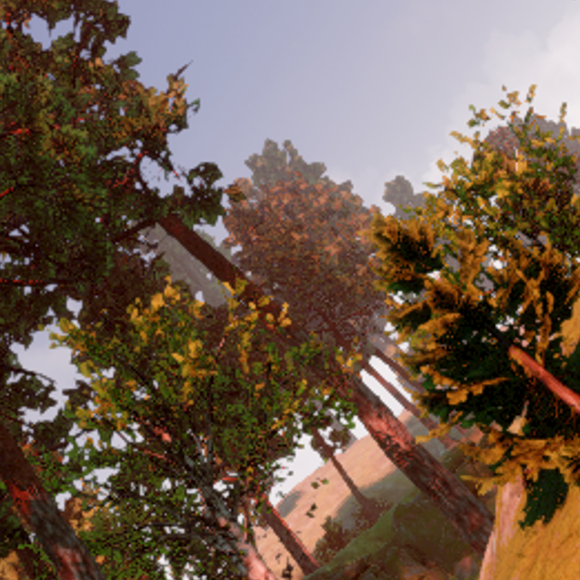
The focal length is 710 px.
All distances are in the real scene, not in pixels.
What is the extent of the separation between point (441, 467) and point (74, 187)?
1875 centimetres

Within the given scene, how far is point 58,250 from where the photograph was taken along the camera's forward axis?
30.4 meters

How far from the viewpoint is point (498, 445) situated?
8.44 metres

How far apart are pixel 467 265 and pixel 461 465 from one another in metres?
37.3

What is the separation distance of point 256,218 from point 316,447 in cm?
2133

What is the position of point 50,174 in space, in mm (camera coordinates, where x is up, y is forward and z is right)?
(4383, 26016, -8769)

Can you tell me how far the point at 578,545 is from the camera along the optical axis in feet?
24.1

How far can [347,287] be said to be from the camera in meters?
61.8

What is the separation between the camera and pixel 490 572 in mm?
11512

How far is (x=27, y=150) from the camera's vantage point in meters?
26.8

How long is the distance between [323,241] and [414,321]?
53047 mm

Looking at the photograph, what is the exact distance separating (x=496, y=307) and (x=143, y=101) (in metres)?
27.1

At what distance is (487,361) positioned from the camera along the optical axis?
9286 mm

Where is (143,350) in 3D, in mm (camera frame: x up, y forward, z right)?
(-2965, 38742, -7785)

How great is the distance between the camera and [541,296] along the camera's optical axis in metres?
8.49

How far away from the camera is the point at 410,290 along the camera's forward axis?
9972 millimetres

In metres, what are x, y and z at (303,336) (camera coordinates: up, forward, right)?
(-1.97, 33.38, 0.67)
